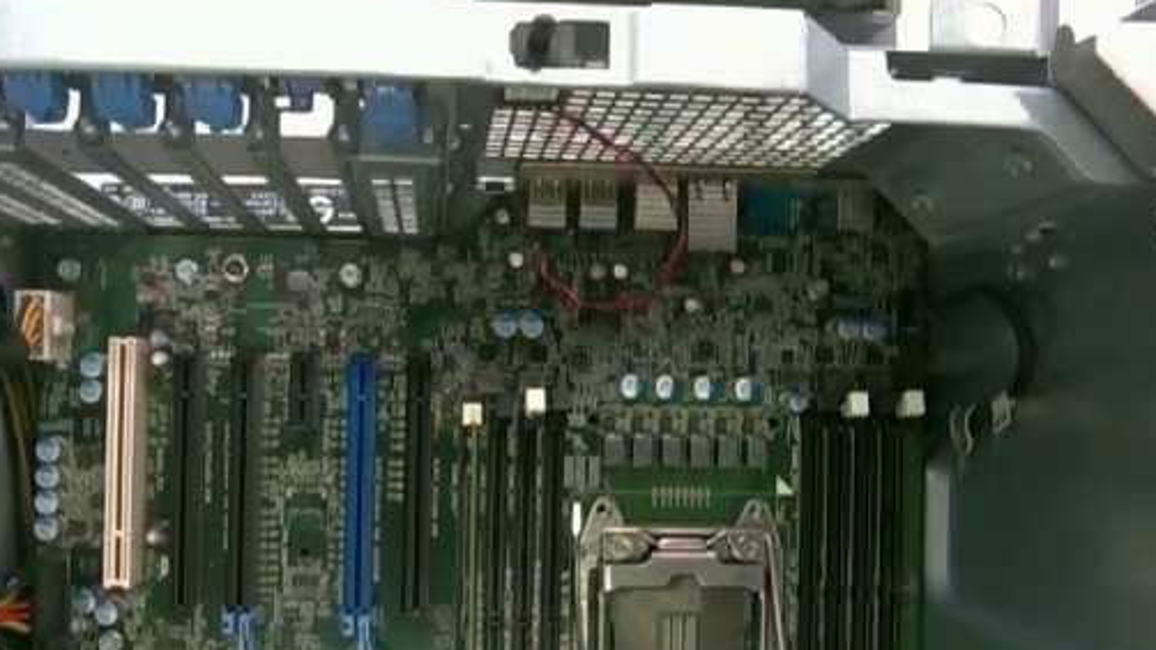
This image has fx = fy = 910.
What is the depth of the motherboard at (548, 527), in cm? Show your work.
Physical size ≈ 31.9 cm
Edge pixels: (41, 559), (919, 504)
Size in pixels = √((919 - 41)² + (559 - 504)²) = 880 px
Distance = focal length × physical size / size in pixels = 910 × 31.9 / 880 = 33.0 cm
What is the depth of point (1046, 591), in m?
0.27
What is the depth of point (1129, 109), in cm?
19.2
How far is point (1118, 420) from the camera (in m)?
0.24
